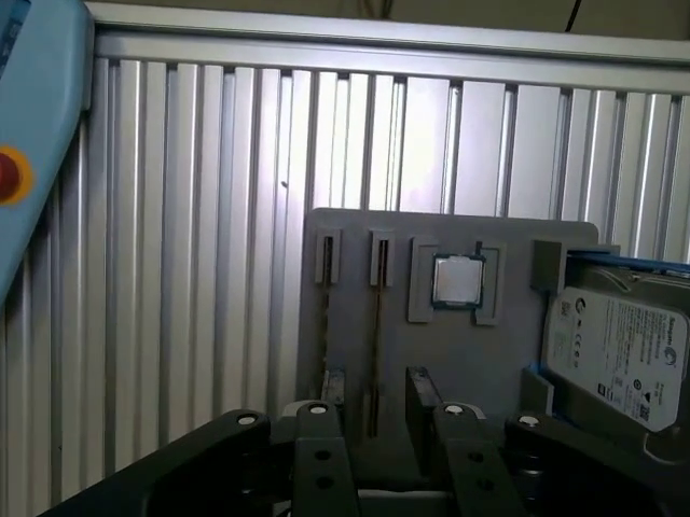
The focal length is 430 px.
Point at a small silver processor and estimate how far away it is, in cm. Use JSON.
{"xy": [457, 280], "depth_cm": 28.8}
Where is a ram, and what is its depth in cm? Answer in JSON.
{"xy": [376, 350], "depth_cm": 29.8}
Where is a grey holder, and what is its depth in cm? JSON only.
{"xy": [345, 323], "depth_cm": 30.0}
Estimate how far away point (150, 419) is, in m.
0.312
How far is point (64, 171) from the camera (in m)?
0.297
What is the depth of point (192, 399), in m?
0.311
